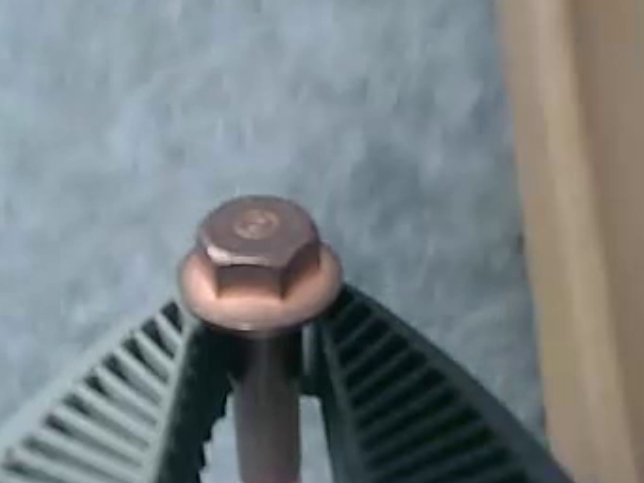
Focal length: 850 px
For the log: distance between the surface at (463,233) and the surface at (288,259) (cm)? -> Looks like 8.7 cm.
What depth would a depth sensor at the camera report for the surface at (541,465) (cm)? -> The surface at (541,465) sits about 8.6 cm away.
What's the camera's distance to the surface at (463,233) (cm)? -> About 18.2 cm from the camera.
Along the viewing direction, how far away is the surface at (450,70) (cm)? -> Close to 19.0 cm.
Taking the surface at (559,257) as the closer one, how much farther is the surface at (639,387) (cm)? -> 2.5 cm more distance.
